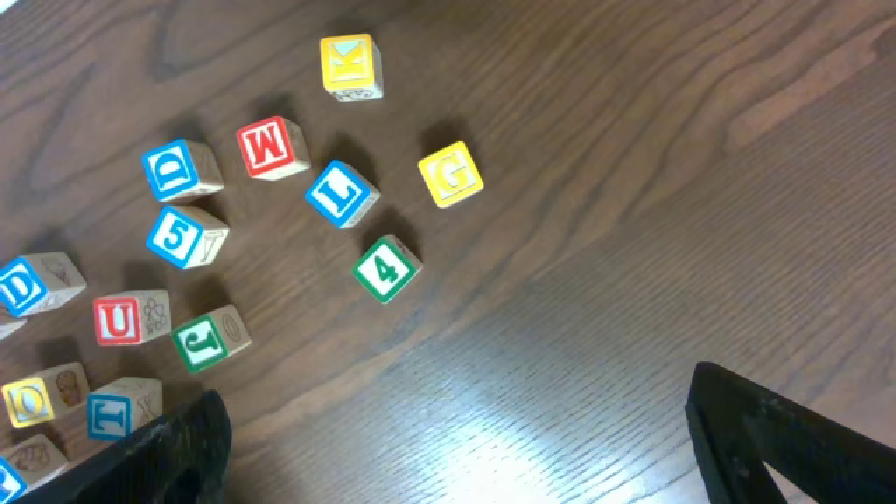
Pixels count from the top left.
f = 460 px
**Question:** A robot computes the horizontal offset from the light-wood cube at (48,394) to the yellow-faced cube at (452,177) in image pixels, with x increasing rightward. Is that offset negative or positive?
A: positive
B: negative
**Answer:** A

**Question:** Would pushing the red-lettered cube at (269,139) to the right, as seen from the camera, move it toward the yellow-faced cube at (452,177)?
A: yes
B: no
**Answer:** A

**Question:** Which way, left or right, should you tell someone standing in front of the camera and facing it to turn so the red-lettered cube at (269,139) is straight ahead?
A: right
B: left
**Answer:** A

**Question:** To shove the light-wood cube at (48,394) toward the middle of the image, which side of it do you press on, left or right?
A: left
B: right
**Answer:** A

